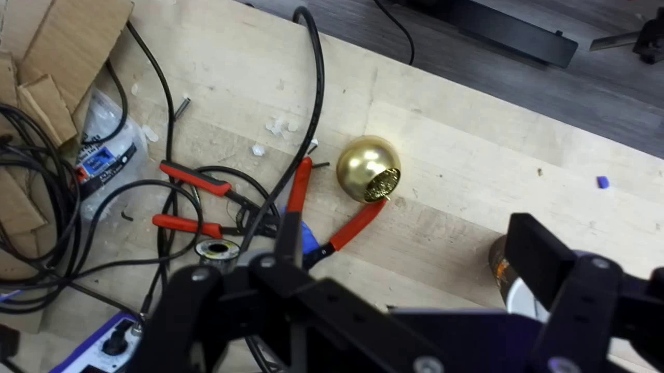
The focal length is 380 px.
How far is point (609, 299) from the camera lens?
0.092 m

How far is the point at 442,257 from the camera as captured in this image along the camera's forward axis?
451 mm

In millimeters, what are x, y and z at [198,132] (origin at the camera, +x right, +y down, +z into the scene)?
(-158, -64, 444)

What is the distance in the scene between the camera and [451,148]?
16.51 inches

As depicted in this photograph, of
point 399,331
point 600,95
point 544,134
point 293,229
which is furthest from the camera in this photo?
point 600,95

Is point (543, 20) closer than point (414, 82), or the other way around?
point (414, 82)

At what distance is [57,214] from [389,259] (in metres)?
0.387

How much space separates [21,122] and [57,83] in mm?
56

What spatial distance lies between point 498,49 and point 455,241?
3.380 ft

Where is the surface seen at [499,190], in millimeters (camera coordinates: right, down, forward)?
(185, 4, 425)

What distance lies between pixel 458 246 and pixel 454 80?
0.971 meters

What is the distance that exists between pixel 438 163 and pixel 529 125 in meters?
0.102

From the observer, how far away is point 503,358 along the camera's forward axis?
0.082m

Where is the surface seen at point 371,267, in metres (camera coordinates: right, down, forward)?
(0.046, 0.098, 0.464)

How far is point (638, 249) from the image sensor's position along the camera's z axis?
1.394 ft

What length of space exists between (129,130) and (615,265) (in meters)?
0.471

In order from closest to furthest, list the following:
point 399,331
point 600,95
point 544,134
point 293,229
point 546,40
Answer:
point 399,331
point 293,229
point 544,134
point 546,40
point 600,95

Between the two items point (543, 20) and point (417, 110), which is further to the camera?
point (543, 20)

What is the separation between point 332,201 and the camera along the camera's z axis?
1.470 ft

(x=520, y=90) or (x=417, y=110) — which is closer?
(x=417, y=110)

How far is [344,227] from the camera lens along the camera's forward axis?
1.455 ft

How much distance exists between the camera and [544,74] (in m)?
1.254

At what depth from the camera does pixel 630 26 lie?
1.196 metres
